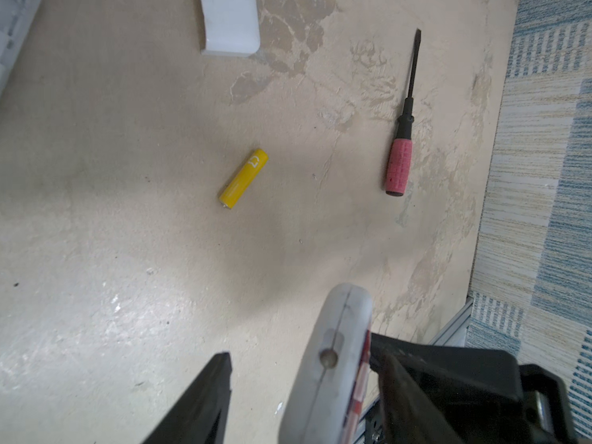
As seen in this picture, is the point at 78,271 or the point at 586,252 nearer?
the point at 78,271

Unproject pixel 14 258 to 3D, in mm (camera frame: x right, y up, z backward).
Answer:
(-126, -15, -123)

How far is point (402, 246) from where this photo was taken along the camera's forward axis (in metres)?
0.35

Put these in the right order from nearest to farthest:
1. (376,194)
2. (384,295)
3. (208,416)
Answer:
(208,416) → (376,194) → (384,295)

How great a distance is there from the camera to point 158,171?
15.2 cm

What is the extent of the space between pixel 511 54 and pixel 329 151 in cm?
52.4

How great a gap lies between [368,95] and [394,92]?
0.150ft

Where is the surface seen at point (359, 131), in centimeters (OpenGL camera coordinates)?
(6.0, 8.1, -25.0)

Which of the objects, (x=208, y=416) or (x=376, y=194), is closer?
(x=208, y=416)

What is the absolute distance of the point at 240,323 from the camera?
0.21 m

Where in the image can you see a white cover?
(231,19)

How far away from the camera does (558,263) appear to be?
1.614ft

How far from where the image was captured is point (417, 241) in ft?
1.24

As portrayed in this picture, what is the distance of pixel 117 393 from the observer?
0.16m

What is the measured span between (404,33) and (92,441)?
39.1cm

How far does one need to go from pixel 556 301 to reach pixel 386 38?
577mm

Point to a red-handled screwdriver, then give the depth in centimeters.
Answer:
(400, 151), 27.4 centimeters

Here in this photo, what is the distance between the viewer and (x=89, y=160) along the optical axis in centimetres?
13.2

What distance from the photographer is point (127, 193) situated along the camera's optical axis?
14.5cm
